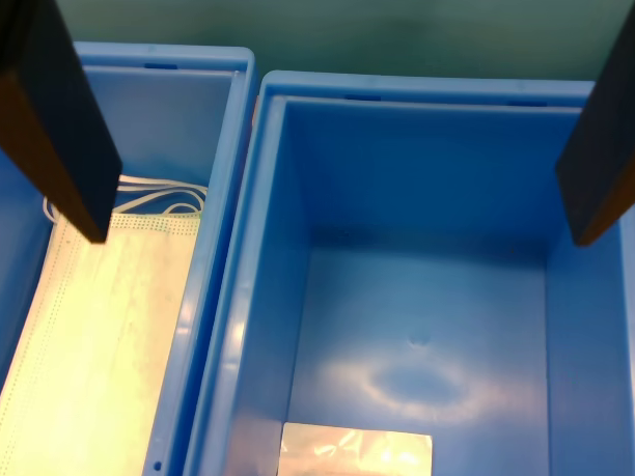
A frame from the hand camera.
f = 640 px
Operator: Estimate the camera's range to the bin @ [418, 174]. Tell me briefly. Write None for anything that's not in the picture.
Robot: The camera is 30.5 centimeters from the bin @ [418, 174].
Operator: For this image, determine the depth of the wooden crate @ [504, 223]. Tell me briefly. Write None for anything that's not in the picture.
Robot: None
